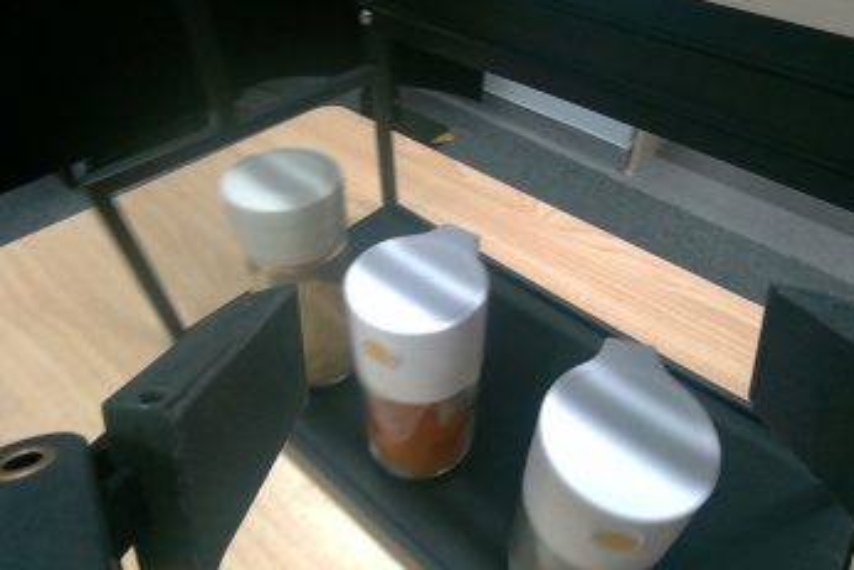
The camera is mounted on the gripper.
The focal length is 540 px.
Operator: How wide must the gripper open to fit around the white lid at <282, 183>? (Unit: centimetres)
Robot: 5.3 centimeters
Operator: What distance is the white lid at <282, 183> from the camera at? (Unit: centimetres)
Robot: 26.0 centimeters
